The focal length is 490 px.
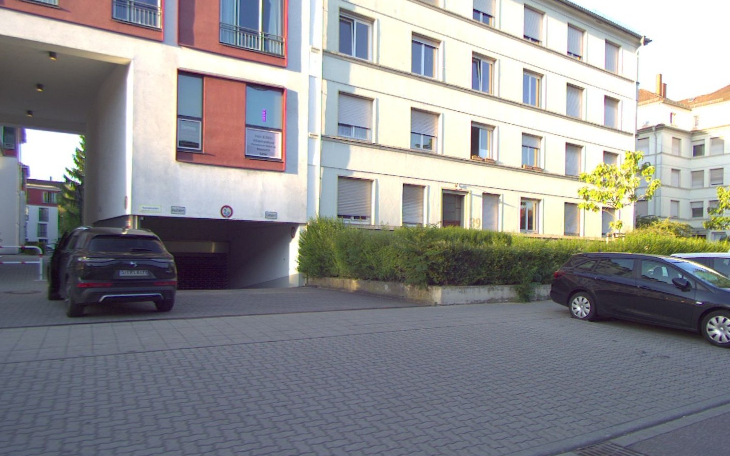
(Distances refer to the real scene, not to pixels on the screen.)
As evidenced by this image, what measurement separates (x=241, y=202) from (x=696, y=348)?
1327 cm

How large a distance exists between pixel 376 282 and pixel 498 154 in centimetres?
1202

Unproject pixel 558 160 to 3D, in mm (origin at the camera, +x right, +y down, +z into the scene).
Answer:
(10111, -3382, 25710)

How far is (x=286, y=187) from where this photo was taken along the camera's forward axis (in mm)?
17442

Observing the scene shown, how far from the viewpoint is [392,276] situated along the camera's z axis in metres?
13.9

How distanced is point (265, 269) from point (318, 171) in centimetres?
455

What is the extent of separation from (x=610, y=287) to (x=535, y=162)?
1619 centimetres

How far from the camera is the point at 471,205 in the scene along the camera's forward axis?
73.1ft

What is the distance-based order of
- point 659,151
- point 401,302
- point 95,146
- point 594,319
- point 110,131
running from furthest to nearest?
1. point 659,151
2. point 95,146
3. point 110,131
4. point 401,302
5. point 594,319

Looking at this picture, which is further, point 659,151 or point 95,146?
point 659,151

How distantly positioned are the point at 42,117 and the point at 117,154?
35.9 feet

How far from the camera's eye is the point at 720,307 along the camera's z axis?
844 cm

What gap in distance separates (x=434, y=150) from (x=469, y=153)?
4792 mm

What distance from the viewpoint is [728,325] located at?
8166mm

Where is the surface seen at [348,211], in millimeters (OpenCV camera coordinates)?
(-607, -591, 19028)

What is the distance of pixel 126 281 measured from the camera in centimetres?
896

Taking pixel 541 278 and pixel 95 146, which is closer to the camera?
pixel 541 278

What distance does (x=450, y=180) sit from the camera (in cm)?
2159

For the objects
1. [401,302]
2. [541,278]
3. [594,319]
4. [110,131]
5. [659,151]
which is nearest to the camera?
[594,319]

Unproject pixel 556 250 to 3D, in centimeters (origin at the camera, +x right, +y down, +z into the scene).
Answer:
(569, 65, 1453)

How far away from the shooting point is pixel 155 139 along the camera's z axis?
15457 mm

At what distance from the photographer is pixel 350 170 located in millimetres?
18881

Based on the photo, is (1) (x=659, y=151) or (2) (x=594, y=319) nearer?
(2) (x=594, y=319)
